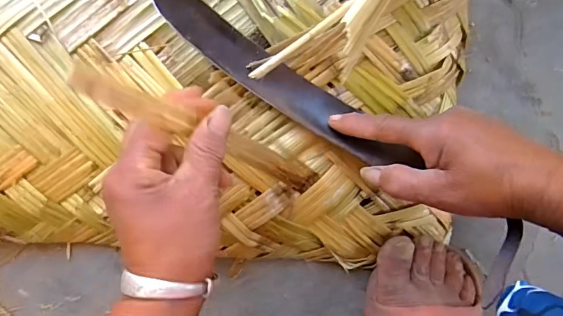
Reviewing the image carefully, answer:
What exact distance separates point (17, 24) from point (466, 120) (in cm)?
35.3

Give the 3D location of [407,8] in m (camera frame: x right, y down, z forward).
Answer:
(0.097, -0.114, 0.335)

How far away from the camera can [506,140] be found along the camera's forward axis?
11.25 inches

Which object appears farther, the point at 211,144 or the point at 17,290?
the point at 17,290

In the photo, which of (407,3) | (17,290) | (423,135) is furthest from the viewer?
(17,290)

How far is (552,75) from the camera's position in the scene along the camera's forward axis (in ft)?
1.344

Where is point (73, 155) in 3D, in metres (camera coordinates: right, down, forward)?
(-0.171, -0.002, 0.359)

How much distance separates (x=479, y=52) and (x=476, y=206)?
6.90 inches

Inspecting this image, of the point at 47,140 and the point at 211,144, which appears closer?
the point at 211,144

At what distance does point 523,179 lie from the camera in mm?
273

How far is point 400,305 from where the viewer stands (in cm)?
38.3

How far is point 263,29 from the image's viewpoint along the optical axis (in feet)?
1.219

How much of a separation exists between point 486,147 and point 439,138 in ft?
0.096

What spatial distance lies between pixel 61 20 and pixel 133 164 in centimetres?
18.5

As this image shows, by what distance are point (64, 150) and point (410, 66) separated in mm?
289

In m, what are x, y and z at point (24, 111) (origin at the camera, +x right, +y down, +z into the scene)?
(-0.208, -0.038, 0.353)

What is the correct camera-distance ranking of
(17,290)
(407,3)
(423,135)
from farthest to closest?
(17,290) > (407,3) > (423,135)

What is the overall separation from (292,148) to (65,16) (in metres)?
0.213

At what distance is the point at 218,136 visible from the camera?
271 millimetres

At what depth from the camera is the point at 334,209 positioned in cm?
36.8

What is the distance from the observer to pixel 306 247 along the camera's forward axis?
38.4cm

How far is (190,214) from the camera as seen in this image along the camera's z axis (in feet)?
0.811

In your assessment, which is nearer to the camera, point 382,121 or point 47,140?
point 382,121
